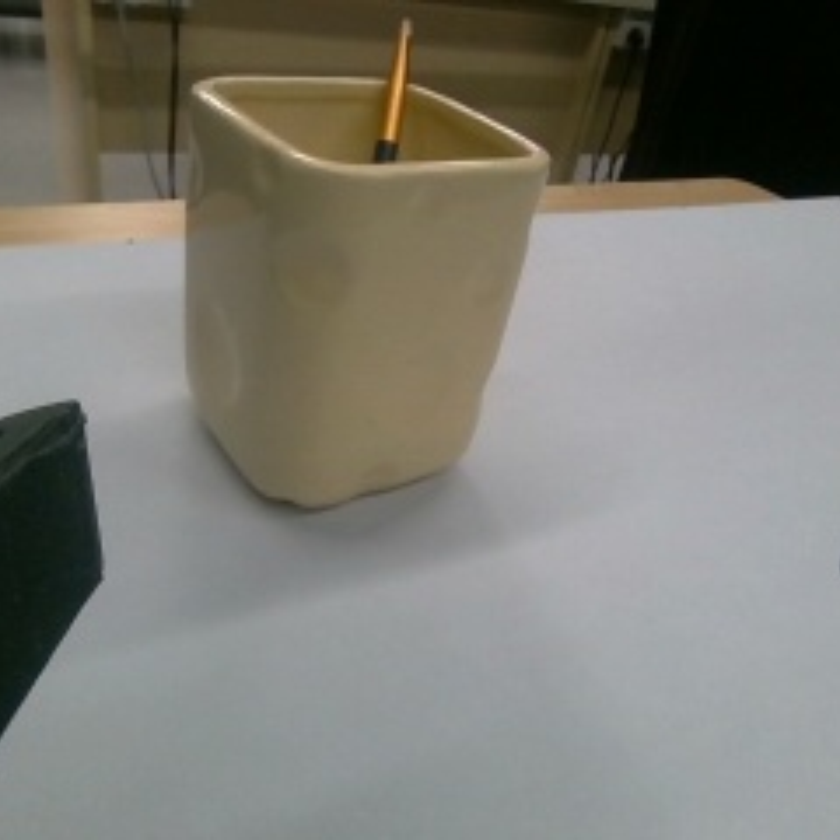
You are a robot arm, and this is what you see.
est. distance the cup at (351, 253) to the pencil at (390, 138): 8.2 cm.
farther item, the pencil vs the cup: The pencil.
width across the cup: 9.9 cm.
